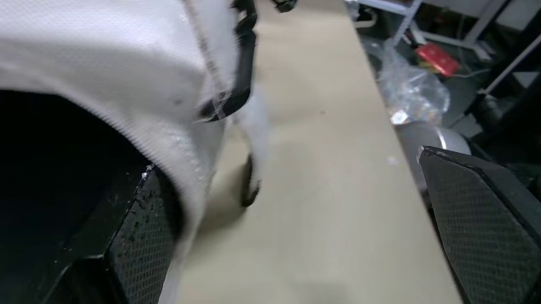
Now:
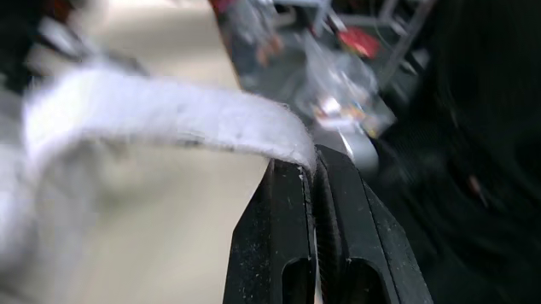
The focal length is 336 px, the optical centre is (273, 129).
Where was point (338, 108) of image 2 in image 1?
[405, 122]
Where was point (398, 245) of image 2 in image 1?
on the gripper
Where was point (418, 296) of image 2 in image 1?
on the gripper
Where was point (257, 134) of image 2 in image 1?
moved
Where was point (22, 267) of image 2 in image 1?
hidden
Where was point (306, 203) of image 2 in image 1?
on the gripper
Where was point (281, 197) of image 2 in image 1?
on the gripper
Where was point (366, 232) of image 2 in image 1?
on the gripper
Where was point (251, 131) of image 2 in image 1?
moved
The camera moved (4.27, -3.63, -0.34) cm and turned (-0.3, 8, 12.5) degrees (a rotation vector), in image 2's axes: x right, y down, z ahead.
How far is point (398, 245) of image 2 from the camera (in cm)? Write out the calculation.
Match in image 1: it moves with the camera, so can't triangulate
Estimated depth ≈ 6.3 cm
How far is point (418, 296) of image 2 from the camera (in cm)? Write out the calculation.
Match in image 1: it moves with the camera, so can't triangulate
Estimated depth ≈ 5.6 cm
